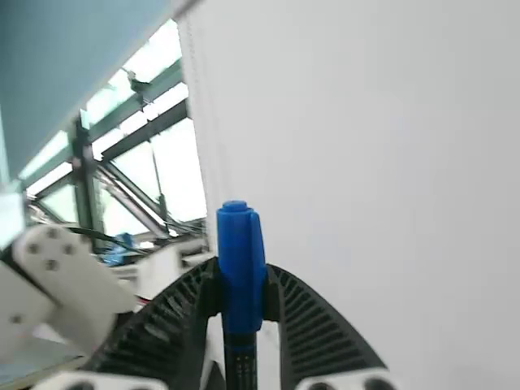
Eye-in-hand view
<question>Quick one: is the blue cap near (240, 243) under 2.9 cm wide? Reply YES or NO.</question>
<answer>YES</answer>
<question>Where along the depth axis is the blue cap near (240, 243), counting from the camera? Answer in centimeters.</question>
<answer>approx. 11.5 cm</answer>
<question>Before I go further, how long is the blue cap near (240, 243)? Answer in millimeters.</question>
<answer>approx. 43 mm</answer>
